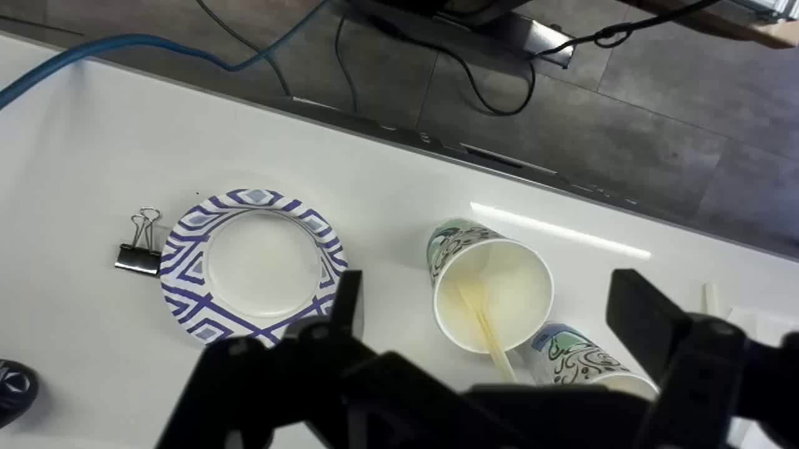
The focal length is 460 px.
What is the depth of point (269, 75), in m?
1.138
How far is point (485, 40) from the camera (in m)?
1.172
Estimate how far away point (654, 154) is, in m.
1.316
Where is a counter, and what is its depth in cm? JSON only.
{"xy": [387, 186], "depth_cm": 40.6}
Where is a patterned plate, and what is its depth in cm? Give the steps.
Pixel: (263, 264)
Endpoints: (171, 312), (326, 222)
Size in the image = √((326 − 171)² + (312 − 222)²) = 179 px
Real size ≈ 15.0 cm
Depth = focal length × real size ÷ size in the image = 460 × 15.0 ÷ 179 = 38.5 cm
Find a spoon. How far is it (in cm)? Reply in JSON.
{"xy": [489, 330], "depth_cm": 34.7}
